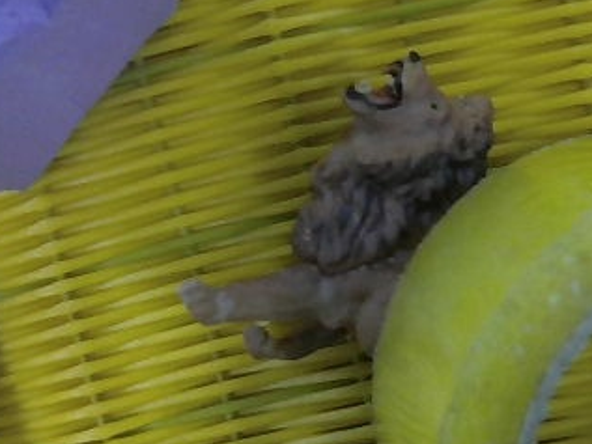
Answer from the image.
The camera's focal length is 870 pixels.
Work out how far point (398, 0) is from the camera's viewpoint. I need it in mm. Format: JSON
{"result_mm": 215}
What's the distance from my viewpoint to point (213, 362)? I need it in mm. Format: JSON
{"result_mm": 229}
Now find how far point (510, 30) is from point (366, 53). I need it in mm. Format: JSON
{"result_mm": 36}
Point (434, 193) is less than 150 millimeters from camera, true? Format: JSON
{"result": false}
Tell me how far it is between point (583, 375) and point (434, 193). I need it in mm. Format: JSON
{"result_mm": 67}
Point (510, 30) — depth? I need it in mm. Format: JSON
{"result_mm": 211}
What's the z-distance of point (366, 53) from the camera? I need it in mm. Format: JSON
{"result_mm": 217}
